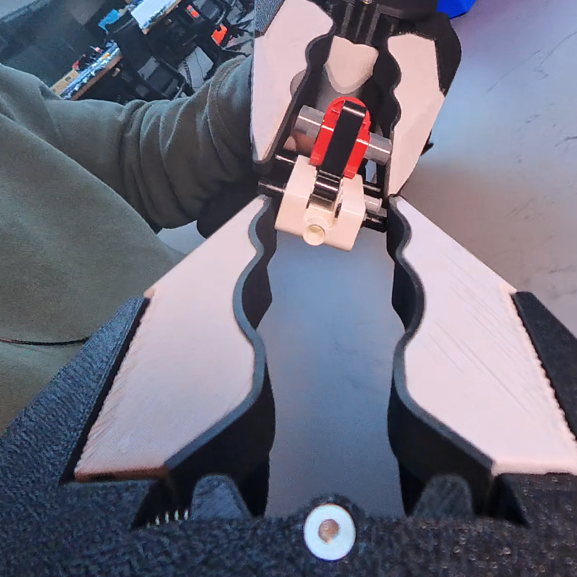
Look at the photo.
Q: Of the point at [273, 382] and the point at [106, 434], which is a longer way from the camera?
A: the point at [273, 382]
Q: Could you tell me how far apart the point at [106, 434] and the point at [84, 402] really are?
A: approx. 0.3 inches
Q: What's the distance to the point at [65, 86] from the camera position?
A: approx. 150.1 inches
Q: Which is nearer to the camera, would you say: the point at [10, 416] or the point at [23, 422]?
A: the point at [23, 422]
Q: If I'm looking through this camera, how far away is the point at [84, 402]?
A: approx. 3.0 inches
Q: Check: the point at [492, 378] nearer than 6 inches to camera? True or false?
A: true
